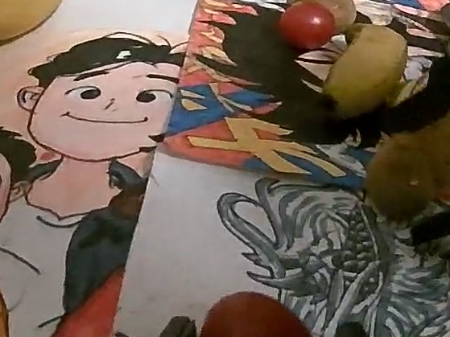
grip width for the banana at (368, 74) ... 3 centimetres
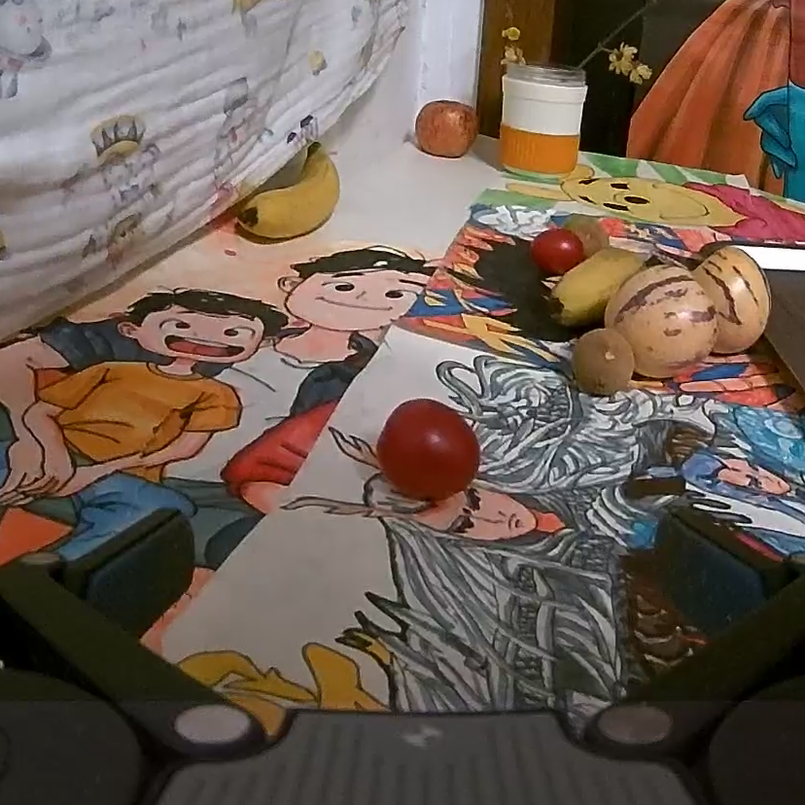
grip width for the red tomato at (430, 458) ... 3 centimetres
